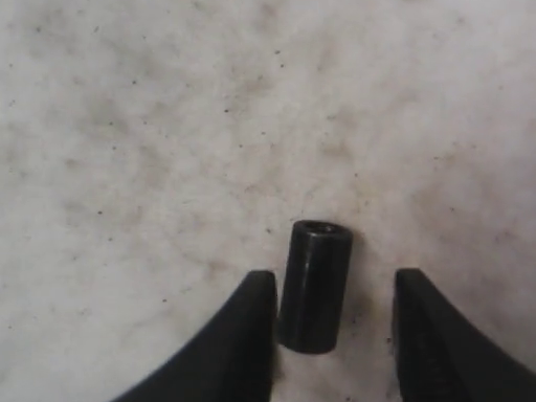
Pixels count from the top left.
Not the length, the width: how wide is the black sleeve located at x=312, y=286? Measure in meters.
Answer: approx. 0.017 m
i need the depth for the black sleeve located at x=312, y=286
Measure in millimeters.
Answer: approx. 141 mm
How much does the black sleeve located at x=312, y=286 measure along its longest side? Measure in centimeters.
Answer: approx. 3.6 cm
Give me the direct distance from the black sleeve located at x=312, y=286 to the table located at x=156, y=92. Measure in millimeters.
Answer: approx. 75 mm
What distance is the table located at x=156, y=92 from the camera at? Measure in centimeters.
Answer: approx. 15.7 cm
